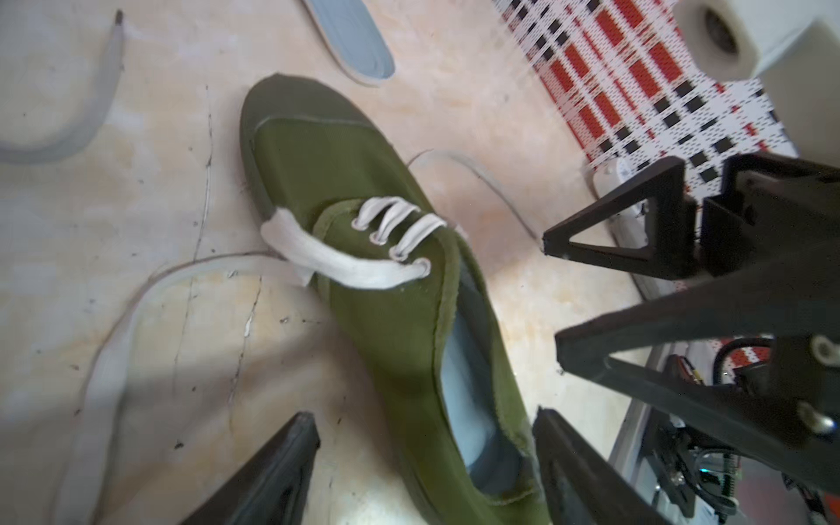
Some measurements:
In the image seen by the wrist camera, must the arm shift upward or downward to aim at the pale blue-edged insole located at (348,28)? Up.
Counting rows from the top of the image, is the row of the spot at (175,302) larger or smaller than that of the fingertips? Smaller.
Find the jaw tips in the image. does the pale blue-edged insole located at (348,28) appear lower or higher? Higher.
